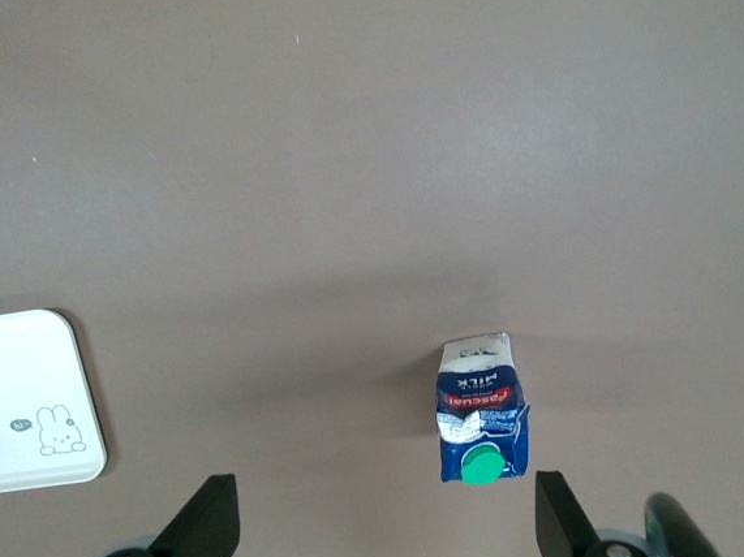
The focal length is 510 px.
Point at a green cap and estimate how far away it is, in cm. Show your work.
Position in the image: (482, 465)
Opposite edges: (461, 463), (504, 463)
Apparent size = 504 − 461 = 43 px
Physical size ≈ 3.3 cm
Distance = focal length × physical size ÷ apparent size = 510 × 3.3 ÷ 43 = 39.1 cm
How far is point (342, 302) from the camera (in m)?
0.570
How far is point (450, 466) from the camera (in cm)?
39.2
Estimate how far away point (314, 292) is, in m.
0.569
